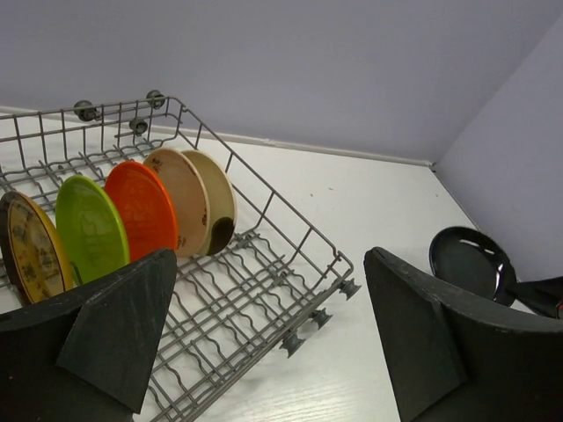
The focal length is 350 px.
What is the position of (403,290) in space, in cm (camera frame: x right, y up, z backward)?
(3.6, -2.3, -10.5)

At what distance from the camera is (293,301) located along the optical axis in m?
0.515

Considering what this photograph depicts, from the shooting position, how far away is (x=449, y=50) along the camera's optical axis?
29.31 inches

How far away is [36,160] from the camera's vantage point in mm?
519

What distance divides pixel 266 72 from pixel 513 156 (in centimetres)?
62.8

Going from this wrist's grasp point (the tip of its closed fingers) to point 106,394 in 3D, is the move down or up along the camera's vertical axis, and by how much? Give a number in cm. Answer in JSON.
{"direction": "down", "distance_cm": 3.2}

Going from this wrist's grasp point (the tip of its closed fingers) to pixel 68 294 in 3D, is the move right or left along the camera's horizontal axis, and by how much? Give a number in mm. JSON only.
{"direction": "left", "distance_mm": 53}

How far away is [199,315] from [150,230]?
126 millimetres

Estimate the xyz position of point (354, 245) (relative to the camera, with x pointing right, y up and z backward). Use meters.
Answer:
(0.132, -0.056, -0.648)

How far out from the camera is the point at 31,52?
538 millimetres

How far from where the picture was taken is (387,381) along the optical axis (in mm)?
478

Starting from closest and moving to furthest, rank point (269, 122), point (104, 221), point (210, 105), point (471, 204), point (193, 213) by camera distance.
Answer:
point (104, 221) < point (193, 213) < point (210, 105) < point (269, 122) < point (471, 204)

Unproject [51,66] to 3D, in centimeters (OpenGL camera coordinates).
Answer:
(-38.4, 24.7, -56.1)

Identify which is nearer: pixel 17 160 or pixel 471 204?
pixel 17 160

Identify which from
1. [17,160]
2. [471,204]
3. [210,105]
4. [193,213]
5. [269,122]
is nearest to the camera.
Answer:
[193,213]

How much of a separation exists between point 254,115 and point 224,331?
47.1 cm

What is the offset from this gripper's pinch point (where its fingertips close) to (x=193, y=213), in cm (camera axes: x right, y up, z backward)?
(-11.1, 2.0, -29.4)

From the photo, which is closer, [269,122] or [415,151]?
[269,122]

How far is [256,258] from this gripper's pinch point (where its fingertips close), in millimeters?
400

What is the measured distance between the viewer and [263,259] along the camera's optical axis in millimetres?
549

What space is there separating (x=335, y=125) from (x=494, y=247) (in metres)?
0.431

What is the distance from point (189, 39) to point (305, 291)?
467 mm

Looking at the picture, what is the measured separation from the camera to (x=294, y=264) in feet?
1.857

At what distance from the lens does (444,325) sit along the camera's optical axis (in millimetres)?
78

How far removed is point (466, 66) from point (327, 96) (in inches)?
13.41

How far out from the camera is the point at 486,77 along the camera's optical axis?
83.0cm
